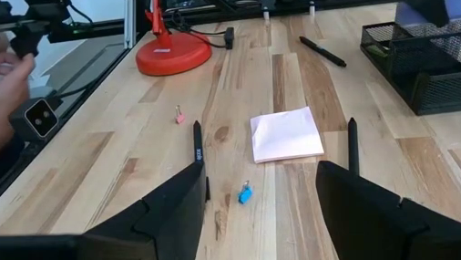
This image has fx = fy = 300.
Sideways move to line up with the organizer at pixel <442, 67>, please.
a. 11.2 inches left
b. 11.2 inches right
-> b
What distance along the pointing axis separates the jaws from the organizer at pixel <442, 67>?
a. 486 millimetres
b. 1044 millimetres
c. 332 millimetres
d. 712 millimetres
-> c
